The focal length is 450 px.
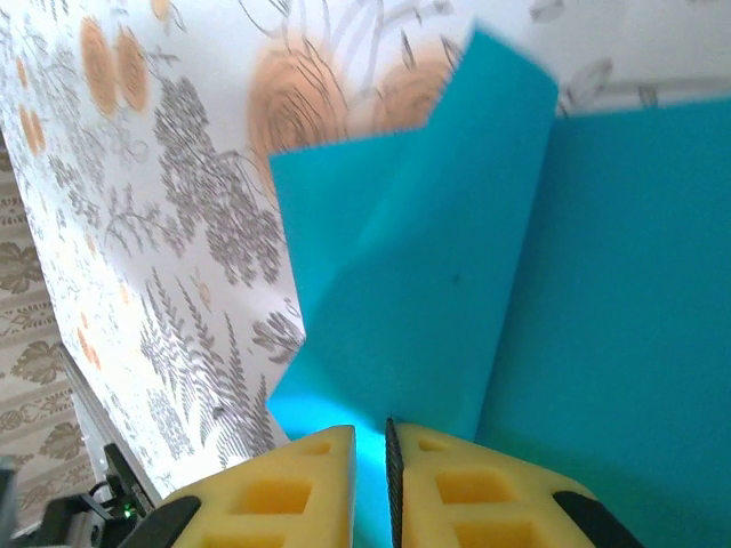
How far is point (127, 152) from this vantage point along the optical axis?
200 mm

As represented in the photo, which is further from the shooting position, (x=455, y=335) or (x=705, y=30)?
(x=455, y=335)

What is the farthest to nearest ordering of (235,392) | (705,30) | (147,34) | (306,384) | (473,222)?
1. (235,392)
2. (147,34)
3. (306,384)
4. (473,222)
5. (705,30)

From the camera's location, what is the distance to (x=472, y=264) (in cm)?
7.9

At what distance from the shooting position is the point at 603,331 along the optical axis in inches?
2.68

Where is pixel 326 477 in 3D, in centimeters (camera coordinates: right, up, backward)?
(-0.6, -3.1, -6.7)

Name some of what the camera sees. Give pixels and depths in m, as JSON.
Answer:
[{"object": "folded paper", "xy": [457, 285], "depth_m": 0.081}]

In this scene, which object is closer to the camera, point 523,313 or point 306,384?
point 523,313

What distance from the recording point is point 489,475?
0.070m

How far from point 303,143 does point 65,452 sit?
2.546ft

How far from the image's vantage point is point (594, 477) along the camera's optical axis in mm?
76

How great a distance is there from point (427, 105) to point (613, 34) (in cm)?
3.1

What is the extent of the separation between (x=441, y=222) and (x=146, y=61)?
14.1 centimetres

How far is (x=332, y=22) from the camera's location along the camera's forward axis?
0.298ft

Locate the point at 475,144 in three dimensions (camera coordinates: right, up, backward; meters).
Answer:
(0.017, 0.021, -0.071)

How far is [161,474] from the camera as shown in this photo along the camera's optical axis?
340 millimetres

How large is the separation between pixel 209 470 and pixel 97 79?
20.5 cm

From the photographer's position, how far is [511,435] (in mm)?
86
